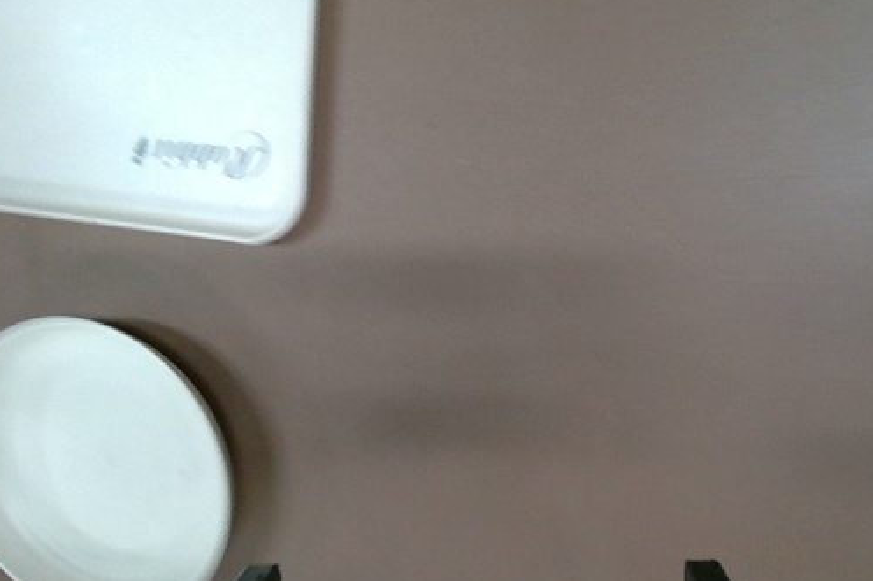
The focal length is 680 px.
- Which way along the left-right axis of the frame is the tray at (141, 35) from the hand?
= left
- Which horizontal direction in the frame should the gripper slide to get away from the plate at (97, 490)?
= right
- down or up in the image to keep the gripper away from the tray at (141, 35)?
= down
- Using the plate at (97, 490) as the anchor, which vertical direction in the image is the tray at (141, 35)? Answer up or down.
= up
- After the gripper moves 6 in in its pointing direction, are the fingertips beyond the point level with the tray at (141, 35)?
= no
